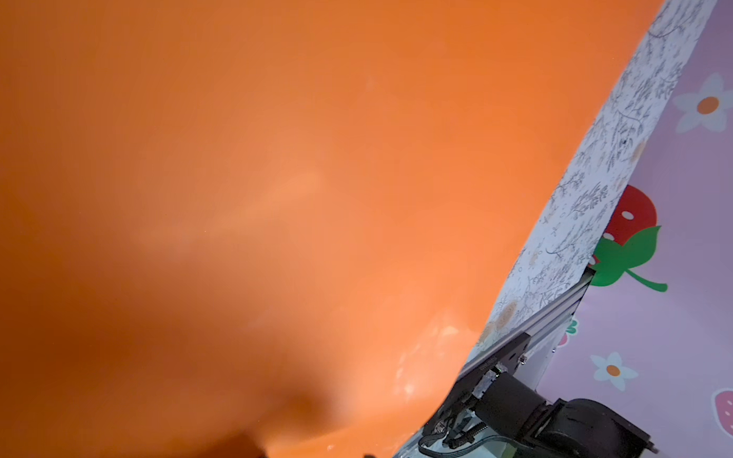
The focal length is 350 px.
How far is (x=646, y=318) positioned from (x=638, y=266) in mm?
78

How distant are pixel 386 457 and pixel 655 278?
0.610m

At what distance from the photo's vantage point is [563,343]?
2.284 feet

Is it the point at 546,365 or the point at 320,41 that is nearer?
the point at 320,41

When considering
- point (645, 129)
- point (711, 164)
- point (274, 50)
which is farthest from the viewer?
point (711, 164)

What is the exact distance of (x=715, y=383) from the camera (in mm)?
556

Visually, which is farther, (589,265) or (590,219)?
(589,265)

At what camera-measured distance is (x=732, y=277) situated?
1.741ft

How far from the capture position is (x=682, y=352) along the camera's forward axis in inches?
22.77

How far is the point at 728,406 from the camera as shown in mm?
551

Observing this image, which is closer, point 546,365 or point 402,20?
point 402,20

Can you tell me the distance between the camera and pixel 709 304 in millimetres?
550

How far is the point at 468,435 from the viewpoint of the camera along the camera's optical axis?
1.495 ft

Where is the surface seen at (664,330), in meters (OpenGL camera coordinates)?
(0.443, -0.148, -0.590)

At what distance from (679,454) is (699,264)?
29.2 cm

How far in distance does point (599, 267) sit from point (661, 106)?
0.814ft

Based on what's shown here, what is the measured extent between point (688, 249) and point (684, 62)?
9.26 inches

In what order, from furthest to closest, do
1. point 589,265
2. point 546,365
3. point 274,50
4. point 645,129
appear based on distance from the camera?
point 546,365 > point 589,265 > point 645,129 > point 274,50

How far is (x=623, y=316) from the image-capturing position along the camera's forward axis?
624 millimetres

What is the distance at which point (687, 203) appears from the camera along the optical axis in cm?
54.9

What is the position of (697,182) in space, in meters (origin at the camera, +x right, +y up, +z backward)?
(0.426, 0.051, -0.540)

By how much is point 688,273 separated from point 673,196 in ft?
0.343

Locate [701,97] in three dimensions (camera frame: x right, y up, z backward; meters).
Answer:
(0.407, 0.147, -0.525)
